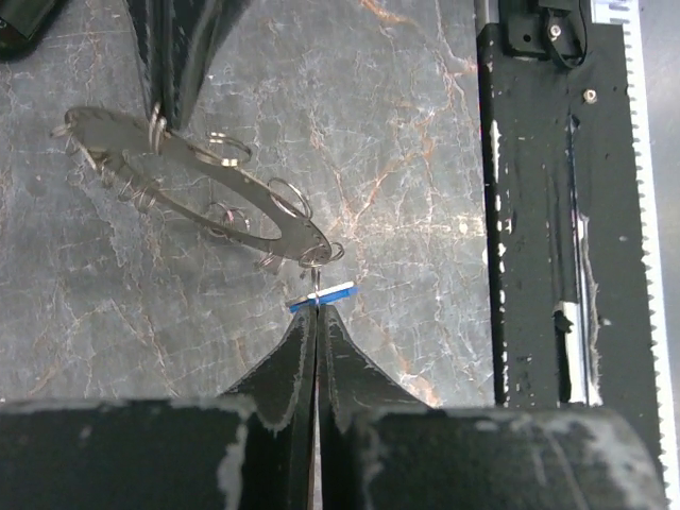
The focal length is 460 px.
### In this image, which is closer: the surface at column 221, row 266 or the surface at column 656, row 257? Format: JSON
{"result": "surface at column 221, row 266"}

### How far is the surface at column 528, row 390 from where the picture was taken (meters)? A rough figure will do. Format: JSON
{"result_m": 0.32}

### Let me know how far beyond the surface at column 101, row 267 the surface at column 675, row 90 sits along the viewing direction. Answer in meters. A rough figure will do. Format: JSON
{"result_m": 0.08}

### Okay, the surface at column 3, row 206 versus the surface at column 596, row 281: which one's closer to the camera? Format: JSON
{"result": "surface at column 3, row 206"}

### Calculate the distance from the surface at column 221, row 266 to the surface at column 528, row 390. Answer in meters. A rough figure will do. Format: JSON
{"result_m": 0.22}

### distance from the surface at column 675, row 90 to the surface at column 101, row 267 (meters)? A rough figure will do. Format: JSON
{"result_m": 0.44}

